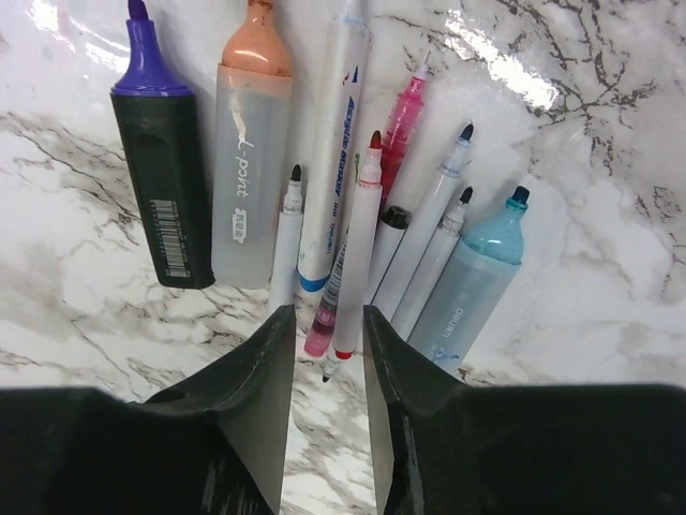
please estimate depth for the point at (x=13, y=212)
About 6.8 inches.

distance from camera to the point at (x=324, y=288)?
About 6.8 inches.

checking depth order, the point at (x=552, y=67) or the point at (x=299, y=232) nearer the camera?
The point at (x=552, y=67).

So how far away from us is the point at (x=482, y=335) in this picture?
About 7.0 inches.

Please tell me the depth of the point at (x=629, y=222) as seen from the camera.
About 5.8 inches.

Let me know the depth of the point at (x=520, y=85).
About 5.2 inches.

